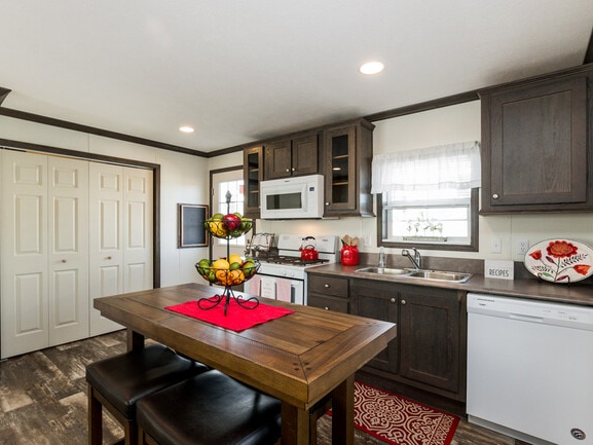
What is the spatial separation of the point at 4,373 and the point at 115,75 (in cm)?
275

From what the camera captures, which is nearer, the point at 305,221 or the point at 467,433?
the point at 467,433

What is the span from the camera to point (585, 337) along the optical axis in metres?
1.85

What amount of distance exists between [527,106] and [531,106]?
0.02m

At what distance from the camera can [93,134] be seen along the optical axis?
3642mm

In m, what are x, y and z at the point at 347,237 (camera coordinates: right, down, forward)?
(0.53, 0.16, 3.43)

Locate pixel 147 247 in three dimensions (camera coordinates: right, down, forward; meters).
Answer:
(-1.95, 0.32, 4.22)

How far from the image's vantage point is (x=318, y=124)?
142 inches

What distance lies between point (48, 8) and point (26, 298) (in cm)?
282

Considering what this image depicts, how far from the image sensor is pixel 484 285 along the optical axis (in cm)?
226

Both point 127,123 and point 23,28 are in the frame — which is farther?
point 127,123

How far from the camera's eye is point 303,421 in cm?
102

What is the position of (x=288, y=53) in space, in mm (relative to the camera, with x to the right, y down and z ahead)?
(-55, -1084, 2113)

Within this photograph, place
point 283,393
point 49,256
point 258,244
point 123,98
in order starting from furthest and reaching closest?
point 258,244, point 49,256, point 123,98, point 283,393

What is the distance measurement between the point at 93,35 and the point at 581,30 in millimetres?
2775

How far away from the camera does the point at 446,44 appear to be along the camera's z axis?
201cm

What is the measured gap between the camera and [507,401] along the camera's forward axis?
2.08 metres

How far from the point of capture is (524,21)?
179 centimetres

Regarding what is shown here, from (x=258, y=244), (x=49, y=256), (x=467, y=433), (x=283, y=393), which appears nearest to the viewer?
(x=283, y=393)

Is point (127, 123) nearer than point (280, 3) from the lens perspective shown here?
No

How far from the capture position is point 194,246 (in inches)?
188

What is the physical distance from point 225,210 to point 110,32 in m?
3.06

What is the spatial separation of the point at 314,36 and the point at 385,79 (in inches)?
31.5
